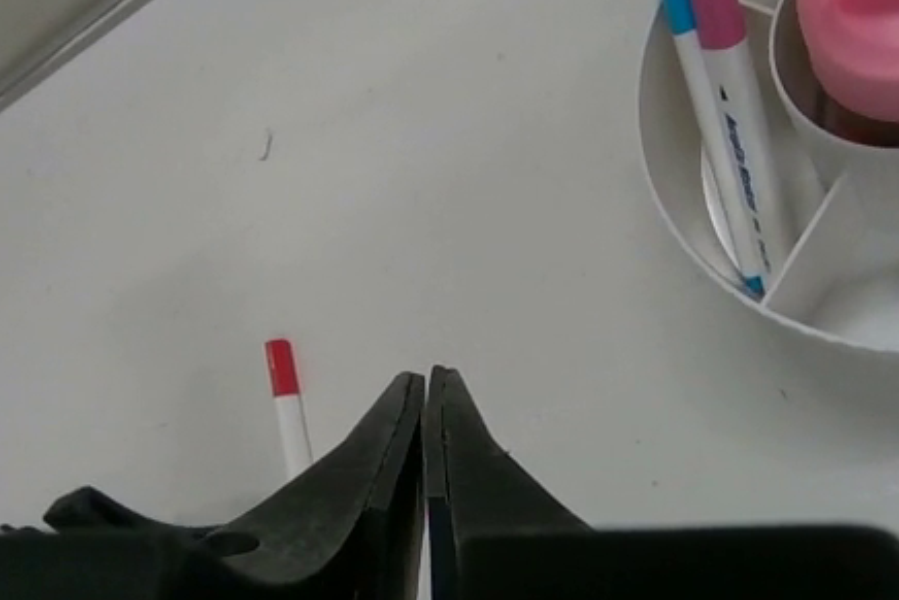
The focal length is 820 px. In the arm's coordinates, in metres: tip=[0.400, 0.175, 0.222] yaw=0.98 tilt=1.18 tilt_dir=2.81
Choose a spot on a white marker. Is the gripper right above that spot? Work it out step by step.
White marker: pixel (722, 27)
Going straight down, the gripper lands at: (717, 432)
Error right in the picture ~ 0.038 m
Error up in the picture ~ 0.106 m
Picture right, in the arm's axes = (cos(yaw), sin(yaw)) = (cos(0.98), sin(0.98)) = (0.557, 0.830)
Picture up, in the arm's axes = (-sin(yaw), cos(yaw)) = (-0.830, 0.557)
Move = error right * picture right + error up * picture up = 0.038 * (0.557, 0.830) + 0.106 * (-0.830, 0.557) = (-0.067, 0.091) m
New position = tip + move = (0.400, 0.175) + (-0.067, 0.091) = (0.333, 0.266) m
Length of the move = sqrt((-0.067)**2 + 0.091**2) = 0.113 m
Lined up (within 0.02 m)? 0.113 >= 0.02, so no
